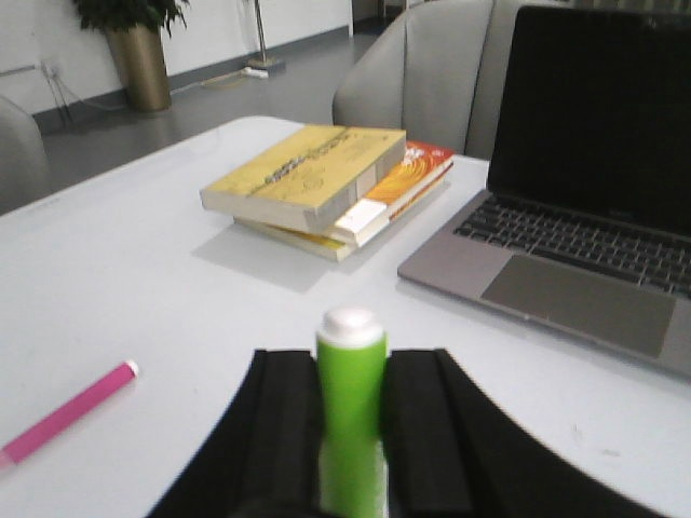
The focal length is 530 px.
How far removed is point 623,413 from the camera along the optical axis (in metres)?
0.362

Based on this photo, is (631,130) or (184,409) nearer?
(184,409)

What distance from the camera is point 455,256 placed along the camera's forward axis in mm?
516

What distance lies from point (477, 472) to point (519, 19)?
1.852 ft

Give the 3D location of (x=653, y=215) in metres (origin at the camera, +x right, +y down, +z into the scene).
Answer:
(0.316, -0.032, 0.543)

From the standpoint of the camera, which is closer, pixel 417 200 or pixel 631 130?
pixel 631 130

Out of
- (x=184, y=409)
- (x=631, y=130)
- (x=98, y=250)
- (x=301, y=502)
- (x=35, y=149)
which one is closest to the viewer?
(x=301, y=502)

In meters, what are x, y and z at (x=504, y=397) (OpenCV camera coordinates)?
(0.115, 0.107, 0.378)

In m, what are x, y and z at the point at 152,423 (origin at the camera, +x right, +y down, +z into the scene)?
(-0.132, 0.124, 0.374)

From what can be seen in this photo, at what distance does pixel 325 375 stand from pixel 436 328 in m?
0.345

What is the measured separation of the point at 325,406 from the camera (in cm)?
11.1

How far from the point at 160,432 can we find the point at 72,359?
11.9 centimetres

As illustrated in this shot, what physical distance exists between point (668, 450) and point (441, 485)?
1.086ft

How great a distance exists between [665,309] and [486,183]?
9.98 inches

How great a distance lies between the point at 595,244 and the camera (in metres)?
0.521

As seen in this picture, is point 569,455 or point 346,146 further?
point 346,146

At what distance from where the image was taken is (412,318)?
0.454m

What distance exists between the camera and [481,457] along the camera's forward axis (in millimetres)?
81

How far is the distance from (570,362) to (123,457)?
1.062 ft

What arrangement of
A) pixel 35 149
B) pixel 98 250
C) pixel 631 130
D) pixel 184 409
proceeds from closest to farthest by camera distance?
pixel 184 409 < pixel 631 130 < pixel 98 250 < pixel 35 149

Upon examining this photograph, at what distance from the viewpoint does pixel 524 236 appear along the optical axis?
0.538 metres

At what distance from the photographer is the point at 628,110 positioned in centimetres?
52.3

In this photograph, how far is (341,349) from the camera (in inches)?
4.19
